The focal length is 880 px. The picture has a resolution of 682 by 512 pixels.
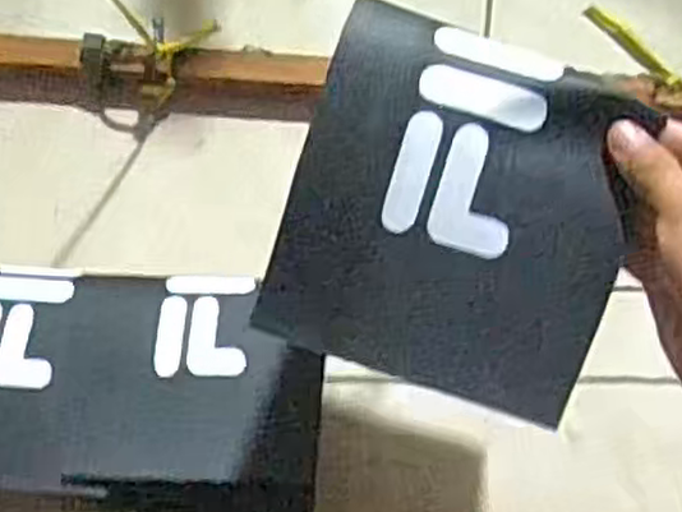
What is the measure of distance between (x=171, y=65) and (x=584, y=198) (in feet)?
1.33

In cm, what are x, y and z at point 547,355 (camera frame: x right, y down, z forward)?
(9.3, 4.5, 39.9)

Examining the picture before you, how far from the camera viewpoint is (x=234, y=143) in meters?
0.70

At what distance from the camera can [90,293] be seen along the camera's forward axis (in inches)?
23.18

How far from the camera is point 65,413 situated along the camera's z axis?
55.6 cm

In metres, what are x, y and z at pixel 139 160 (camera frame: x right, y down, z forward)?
(-0.163, -0.078, 0.715)

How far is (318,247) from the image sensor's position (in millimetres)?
407

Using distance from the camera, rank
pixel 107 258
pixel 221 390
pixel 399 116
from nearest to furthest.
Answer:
pixel 399 116 < pixel 221 390 < pixel 107 258

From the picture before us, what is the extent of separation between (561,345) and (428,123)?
0.12m

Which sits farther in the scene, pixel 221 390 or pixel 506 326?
pixel 221 390

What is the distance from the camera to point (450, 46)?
394 mm

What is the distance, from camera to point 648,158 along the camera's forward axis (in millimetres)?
383

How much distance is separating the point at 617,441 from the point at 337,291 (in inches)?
11.88

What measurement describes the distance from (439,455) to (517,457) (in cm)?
5.4

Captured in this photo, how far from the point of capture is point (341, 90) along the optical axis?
15.65 inches

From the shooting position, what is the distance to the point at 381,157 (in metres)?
0.40

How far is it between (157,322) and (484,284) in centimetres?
25.6

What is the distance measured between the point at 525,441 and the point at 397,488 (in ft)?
0.31

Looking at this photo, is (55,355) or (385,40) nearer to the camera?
(385,40)

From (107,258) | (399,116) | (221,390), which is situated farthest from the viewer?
(107,258)

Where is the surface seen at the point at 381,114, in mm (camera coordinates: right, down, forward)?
(18, -64, 395)

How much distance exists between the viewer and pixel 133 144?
2.364 feet

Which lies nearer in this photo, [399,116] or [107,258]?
[399,116]
